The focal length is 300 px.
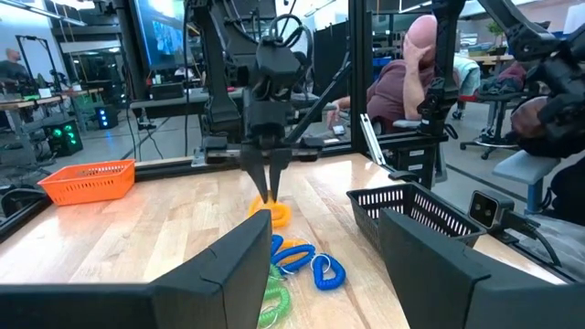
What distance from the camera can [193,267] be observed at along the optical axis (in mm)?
64

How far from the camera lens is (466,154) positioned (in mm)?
3292

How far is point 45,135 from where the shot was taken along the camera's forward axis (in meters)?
4.149

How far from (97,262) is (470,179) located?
2911 mm

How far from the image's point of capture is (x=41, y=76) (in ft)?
13.513

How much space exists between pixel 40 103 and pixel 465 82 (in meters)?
5.050

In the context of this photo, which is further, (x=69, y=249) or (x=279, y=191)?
(x=279, y=191)

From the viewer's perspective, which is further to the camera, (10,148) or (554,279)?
(10,148)

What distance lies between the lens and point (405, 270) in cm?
8.4

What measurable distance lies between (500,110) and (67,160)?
5405 millimetres

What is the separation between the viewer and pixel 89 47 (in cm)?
449.1

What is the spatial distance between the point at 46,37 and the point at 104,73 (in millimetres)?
791

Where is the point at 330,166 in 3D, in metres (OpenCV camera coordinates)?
(0.086, -0.002, 0.719)

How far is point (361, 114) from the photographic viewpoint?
2.552 feet

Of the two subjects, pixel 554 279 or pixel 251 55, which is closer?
pixel 554 279

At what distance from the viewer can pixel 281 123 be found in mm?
419

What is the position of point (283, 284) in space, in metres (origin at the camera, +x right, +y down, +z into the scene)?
(-0.013, 0.136, 0.343)
